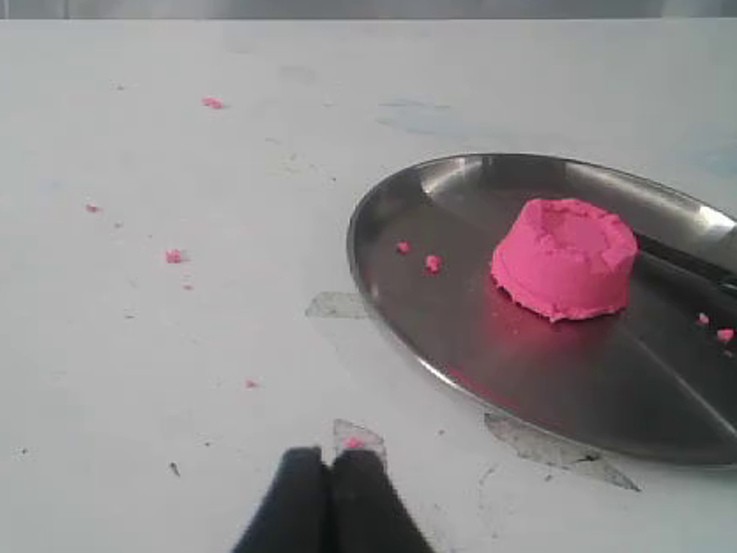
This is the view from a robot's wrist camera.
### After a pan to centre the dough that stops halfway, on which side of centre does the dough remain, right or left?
right

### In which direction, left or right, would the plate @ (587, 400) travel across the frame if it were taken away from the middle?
right

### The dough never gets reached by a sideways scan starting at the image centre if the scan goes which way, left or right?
left

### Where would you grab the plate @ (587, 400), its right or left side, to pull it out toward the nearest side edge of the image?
right

